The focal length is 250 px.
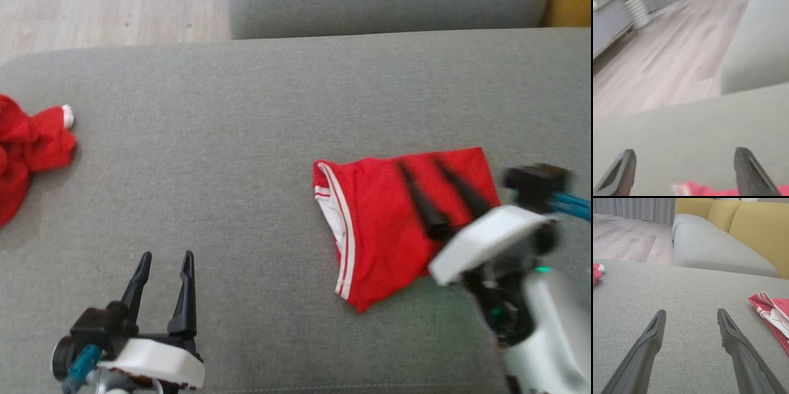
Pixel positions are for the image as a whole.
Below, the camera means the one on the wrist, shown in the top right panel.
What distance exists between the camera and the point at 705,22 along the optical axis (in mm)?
2404

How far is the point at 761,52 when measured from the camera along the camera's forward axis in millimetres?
604

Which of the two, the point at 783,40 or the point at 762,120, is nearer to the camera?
the point at 762,120

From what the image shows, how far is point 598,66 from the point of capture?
114.70 inches

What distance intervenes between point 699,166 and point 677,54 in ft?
5.71

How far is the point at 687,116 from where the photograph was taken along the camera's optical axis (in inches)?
16.90

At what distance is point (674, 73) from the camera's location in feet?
5.59

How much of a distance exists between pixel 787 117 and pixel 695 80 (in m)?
1.18

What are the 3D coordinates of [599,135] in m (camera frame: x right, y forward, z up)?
(-0.203, 0.533, -0.083)

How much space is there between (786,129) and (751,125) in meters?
0.05

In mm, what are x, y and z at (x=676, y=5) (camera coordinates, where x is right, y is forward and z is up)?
(-215, 3825, 1329)

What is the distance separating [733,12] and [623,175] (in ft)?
7.60

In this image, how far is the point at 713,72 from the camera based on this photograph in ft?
4.78

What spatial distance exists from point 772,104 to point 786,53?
0.827ft

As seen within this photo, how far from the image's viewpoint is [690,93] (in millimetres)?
1370

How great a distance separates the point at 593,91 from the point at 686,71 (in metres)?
1.00

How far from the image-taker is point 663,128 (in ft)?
1.40

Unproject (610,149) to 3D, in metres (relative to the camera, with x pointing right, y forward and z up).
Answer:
(-0.153, 0.451, -0.098)

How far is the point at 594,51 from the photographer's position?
265.9 centimetres
